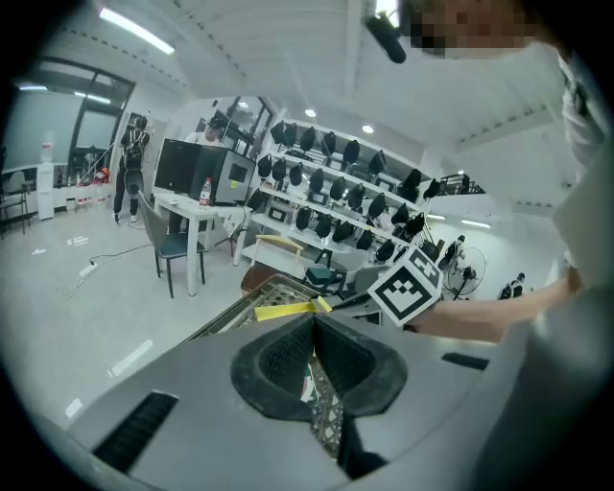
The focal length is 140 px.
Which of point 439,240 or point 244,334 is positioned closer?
point 244,334

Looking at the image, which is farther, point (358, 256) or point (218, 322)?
point (358, 256)

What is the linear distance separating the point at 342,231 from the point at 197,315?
4.951 ft

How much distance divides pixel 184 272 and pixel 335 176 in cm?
187.8

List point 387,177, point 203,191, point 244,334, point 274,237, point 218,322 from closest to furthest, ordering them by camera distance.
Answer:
point 244,334 → point 218,322 → point 203,191 → point 274,237 → point 387,177

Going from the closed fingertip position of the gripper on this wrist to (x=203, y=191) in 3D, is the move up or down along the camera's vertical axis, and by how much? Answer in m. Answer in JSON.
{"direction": "up", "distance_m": 0.410}

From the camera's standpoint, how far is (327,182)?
1.596m

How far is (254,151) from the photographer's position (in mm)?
1618

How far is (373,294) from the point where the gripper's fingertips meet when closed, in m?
0.101

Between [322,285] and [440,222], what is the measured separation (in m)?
6.470

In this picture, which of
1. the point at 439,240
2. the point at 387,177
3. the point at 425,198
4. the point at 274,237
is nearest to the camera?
the point at 274,237

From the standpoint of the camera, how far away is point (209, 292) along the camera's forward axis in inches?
45.64

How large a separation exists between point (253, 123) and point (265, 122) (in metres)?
0.781

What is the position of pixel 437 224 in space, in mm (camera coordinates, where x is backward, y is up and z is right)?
(-4858, 782, 5299)

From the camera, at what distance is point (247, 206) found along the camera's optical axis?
61.09 inches

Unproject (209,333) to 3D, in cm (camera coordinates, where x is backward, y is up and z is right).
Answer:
(-30.7, -24.2, -27.1)

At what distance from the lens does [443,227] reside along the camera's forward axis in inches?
177.90

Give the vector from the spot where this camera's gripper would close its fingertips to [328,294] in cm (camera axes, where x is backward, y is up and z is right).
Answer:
(-47.7, -16.3, 6.8)

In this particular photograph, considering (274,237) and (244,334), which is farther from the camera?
(274,237)

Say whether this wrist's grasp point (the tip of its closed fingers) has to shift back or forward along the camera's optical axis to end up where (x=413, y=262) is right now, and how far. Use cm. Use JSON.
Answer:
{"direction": "forward", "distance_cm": 4.4}

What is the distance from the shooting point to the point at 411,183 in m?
1.297

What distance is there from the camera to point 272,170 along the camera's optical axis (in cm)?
142.7

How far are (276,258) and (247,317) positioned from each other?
154.3cm

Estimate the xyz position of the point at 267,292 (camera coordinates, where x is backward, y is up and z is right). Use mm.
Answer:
(-571, -206, -180)

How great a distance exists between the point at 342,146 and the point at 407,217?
1039mm

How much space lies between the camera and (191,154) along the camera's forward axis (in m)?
0.916

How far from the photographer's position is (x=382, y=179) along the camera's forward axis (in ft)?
4.988
